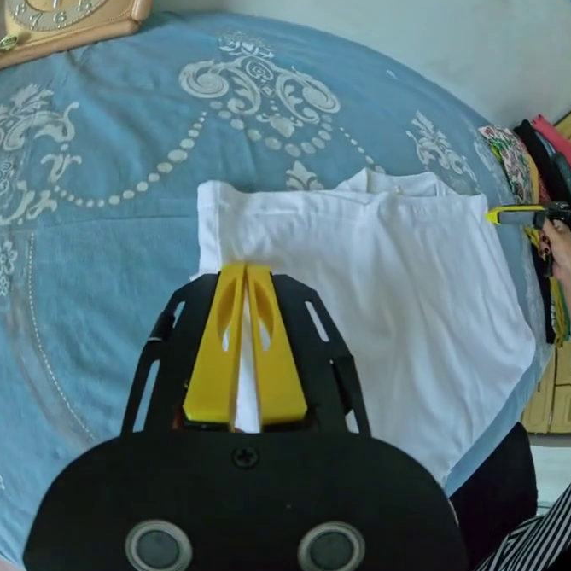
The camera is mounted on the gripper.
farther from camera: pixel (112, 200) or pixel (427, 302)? pixel (427, 302)
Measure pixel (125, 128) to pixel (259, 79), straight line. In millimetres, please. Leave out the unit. 247
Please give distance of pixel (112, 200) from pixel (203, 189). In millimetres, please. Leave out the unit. 106
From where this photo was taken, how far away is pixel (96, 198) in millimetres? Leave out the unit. 199
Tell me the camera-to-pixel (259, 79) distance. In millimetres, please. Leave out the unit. 321
